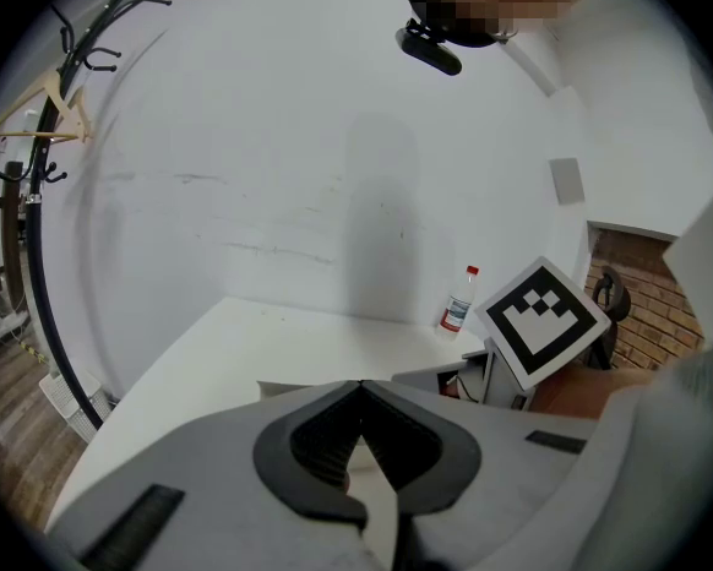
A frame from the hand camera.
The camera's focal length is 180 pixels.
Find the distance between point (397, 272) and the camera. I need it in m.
0.529

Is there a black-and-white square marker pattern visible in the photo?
Yes, a black-and-white square marker pattern is visible on the right side.

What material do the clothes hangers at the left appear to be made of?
The clothes hangers appear to be made of wood.

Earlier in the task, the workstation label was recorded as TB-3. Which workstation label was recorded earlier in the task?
TB-3.

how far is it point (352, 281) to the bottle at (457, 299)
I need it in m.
0.305

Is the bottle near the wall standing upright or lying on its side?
Standing upright.

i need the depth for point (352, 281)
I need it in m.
0.507

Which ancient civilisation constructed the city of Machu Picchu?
Machu Picchu was constructed by the Inca civilisation.

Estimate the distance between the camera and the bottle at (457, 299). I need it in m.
0.486

